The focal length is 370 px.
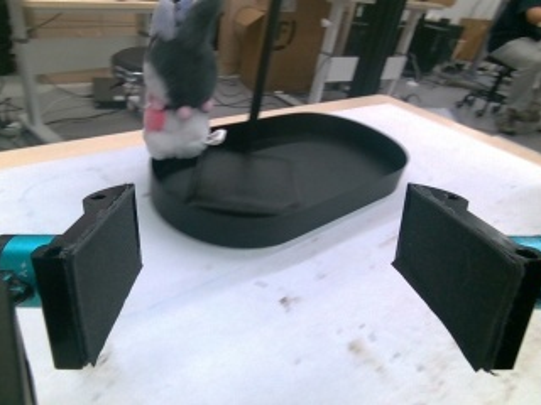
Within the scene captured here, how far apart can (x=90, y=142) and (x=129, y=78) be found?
738mm

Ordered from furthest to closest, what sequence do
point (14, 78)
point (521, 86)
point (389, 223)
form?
point (521, 86), point (14, 78), point (389, 223)

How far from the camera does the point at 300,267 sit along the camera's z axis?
277 mm

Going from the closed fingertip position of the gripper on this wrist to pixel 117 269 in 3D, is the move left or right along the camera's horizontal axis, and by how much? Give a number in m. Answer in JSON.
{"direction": "left", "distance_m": 0.035}

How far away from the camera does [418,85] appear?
3.601 meters

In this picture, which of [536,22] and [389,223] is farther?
[536,22]

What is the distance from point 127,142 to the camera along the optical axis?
1.297 feet

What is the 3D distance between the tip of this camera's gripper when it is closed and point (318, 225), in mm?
211

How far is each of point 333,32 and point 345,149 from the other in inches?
78.64

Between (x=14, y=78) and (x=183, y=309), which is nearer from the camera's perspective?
(x=183, y=309)

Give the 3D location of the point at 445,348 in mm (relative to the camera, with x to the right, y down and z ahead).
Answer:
(110, 92, 241)

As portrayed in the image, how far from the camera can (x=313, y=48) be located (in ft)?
8.493

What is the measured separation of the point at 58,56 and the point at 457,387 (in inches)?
71.07

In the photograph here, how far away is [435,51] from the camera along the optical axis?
3897 mm

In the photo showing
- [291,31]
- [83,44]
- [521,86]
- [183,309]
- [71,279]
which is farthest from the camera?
[521,86]

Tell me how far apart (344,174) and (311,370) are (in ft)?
0.821

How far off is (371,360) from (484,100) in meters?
3.716

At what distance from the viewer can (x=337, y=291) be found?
10.42 inches

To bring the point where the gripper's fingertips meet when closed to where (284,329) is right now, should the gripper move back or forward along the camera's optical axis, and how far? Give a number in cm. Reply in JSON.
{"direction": "forward", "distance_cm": 11.3}

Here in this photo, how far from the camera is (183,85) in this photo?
28.4cm

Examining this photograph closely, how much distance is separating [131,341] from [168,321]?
0.080 feet

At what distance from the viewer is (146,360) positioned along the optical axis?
19.2 centimetres

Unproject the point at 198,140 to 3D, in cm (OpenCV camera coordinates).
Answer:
(-6.3, -5.4, 31.6)

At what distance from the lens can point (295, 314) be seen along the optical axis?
0.239m

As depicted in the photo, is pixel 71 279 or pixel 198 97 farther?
pixel 198 97

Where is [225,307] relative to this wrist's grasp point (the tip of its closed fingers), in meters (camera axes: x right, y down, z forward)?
(-0.028, 0.060, 0.118)

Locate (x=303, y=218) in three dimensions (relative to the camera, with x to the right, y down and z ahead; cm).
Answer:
(2.5, 1.3, 29.8)
